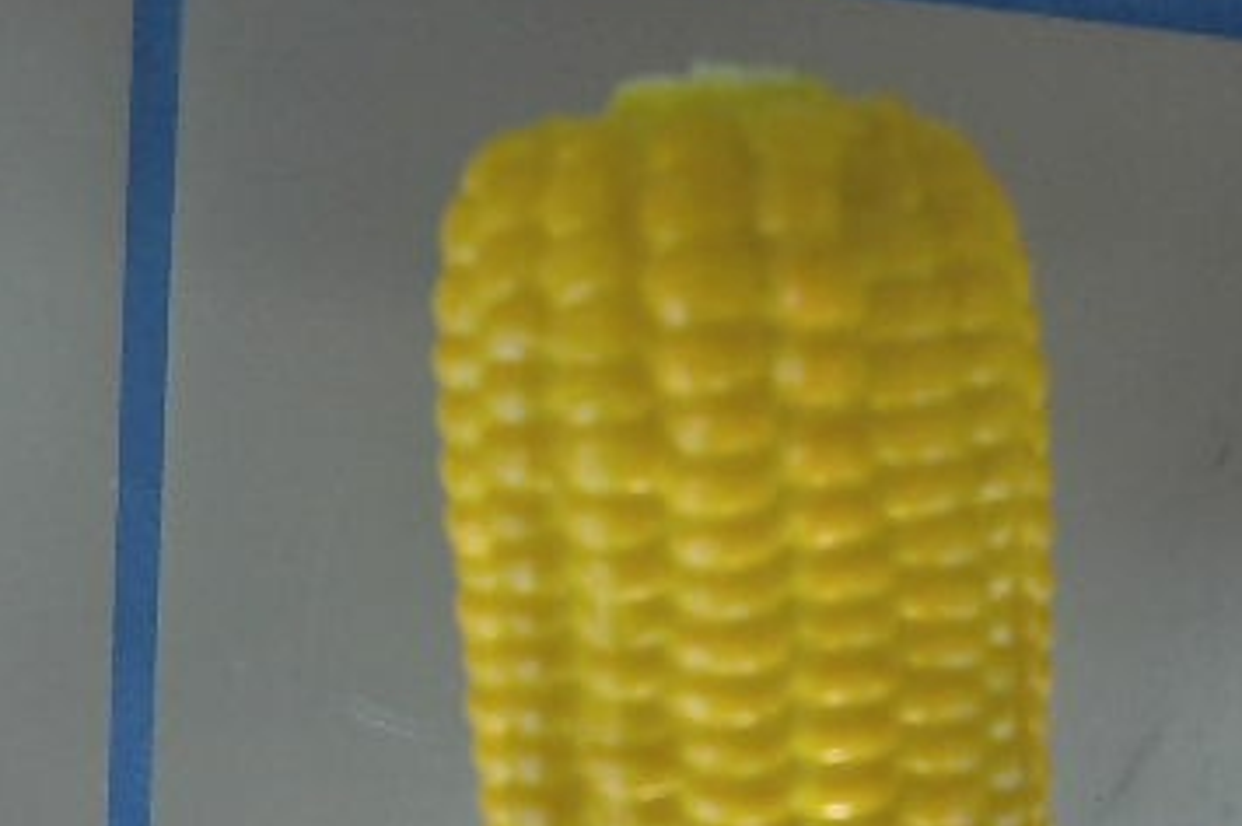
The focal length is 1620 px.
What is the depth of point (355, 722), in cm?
34.0
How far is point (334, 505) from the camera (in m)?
0.33
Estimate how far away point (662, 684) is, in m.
0.13
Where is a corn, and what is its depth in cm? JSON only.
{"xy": [743, 344], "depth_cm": 12.1}
